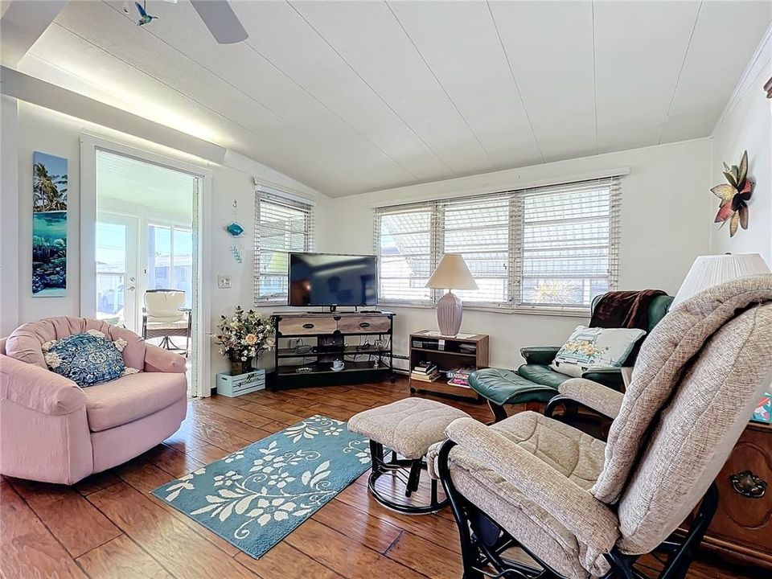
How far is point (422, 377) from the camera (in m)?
3.58
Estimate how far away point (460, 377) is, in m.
3.44
